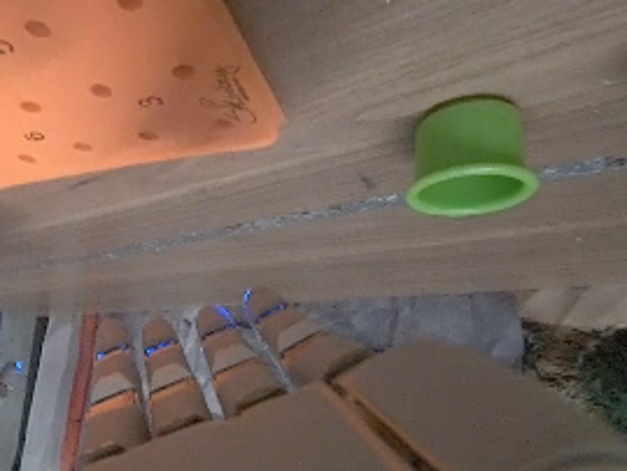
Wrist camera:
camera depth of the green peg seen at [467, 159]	0.23 metres.
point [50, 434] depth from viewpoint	0.77 metres.
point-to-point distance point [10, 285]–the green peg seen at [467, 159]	0.58 metres.
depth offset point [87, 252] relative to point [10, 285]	-0.14 metres.
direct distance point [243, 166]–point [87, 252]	0.23 metres.
